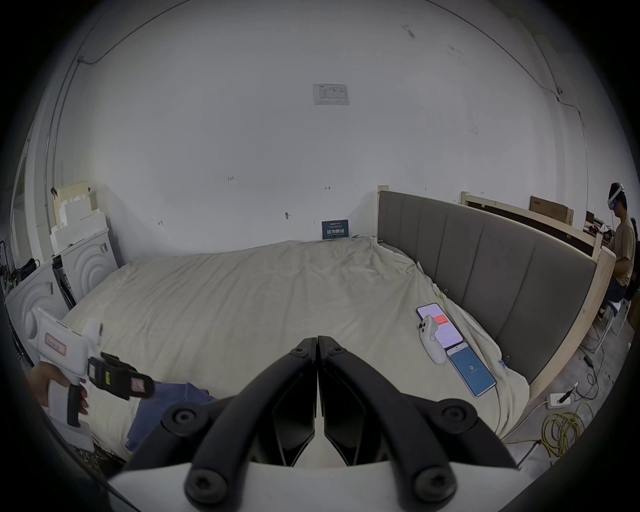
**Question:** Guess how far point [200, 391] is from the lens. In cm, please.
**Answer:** The image puts point [200, 391] at a depth of 28.7 centimetres.

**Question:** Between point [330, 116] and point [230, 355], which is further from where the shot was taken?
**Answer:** Between point [230, 355] and point [330, 116], the more distant from the lens is point [330, 116].

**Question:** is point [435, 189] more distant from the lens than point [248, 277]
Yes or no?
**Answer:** Yes

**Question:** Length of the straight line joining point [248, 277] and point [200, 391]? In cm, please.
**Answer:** The vector from point [248, 277] to point [200, 391] has a length of 54.4 centimetres.

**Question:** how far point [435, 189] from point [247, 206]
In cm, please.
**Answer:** The direct distance between point [435, 189] and point [247, 206] works out to 137.1 centimetres.

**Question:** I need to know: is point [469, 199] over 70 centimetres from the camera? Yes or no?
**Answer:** Yes

